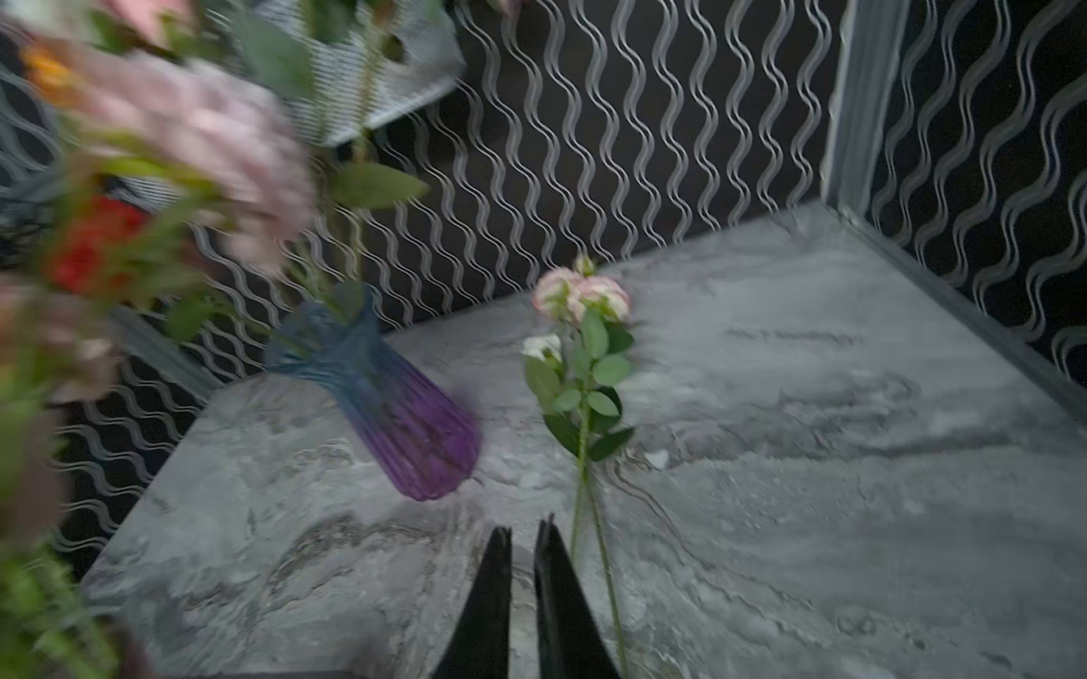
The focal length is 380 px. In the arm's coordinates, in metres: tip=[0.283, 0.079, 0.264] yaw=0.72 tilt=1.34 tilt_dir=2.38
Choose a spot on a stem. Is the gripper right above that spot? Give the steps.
Stem: pixel (620, 642)
Spot straight below the gripper: (530, 550)
Error right in the picture: about -0.023 m, after correcting for the viewing angle (in raw pixels, the point is right of the landing spot)
Error up in the picture: about 0.036 m, after correcting for the viewing angle (in raw pixels, the point is below the landing spot)
Picture right, in the arm's axes = (cos(yaw), sin(yaw)) = (cos(0.72), sin(0.72)) = (0.752, 0.659)
Picture up, in the arm's axes = (-sin(yaw), cos(yaw)) = (-0.659, 0.752)
Move = error right * picture right + error up * picture up = -0.023 * (0.752, 0.659) + 0.036 * (-0.659, 0.752) = (-0.041, 0.012) m
New position = tip + move = (0.283, 0.079) + (-0.041, 0.012) = (0.242, 0.091) m
Length of the move = sqrt((-0.041)^2 + 0.012^2) = 0.043 m
Lined up (within 0.02 m)? 0.043 >= 0.02, so no
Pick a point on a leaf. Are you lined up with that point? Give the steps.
Leaf: pixel (277, 57)
Spot straight below the gripper: (530, 550)
Error right in the picture: about -0.095 m
Error up in the picture: about 0.187 m
Picture right, in the arm's axes = (cos(yaw), sin(yaw)) = (cos(0.72), sin(0.72)) = (0.752, 0.659)
Picture up, in the arm's axes = (-sin(yaw), cos(yaw)) = (-0.659, 0.752)
Move = error right * picture right + error up * picture up = -0.095 * (0.752, 0.659) + 0.187 * (-0.659, 0.752) = (-0.195, 0.078) m
New position = tip + move = (0.283, 0.079) + (-0.195, 0.078) = (0.088, 0.157) m
Length of the move = sqrt((-0.195)^2 + 0.078^2) = 0.210 m
Lined up (within 0.02 m)? 0.210 >= 0.02, so no
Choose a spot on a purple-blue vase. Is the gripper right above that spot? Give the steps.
Purple-blue vase: pixel (416, 432)
Spot straight below the gripper: (530, 550)
Error right in the picture: about -0.185 m
Error up in the picture: about 0.191 m
Picture right, in the arm's axes = (cos(yaw), sin(yaw)) = (cos(0.72), sin(0.72)) = (0.752, 0.659)
Picture up, in the arm's axes = (-sin(yaw), cos(yaw)) = (-0.659, 0.752)
Move = error right * picture right + error up * picture up = -0.185 * (0.752, 0.659) + 0.191 * (-0.659, 0.752) = (-0.265, 0.022) m
New position = tip + move = (0.283, 0.079) + (-0.265, 0.022) = (0.018, 0.101) m
Length of the move = sqrt((-0.265)^2 + 0.022^2) = 0.266 m
Lined up (within 0.02 m)? 0.266 >= 0.02, so no
